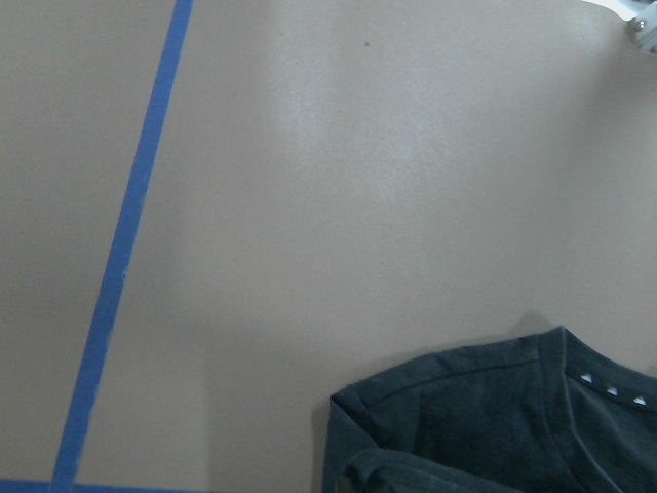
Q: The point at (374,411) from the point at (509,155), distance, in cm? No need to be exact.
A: around 20 cm
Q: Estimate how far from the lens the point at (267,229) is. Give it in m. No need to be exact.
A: around 0.27 m
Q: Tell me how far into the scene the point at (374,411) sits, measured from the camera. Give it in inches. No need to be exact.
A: around 10 in
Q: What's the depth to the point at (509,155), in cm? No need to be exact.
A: around 34 cm
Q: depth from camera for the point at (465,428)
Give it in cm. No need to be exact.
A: around 27 cm
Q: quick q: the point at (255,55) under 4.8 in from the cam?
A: no
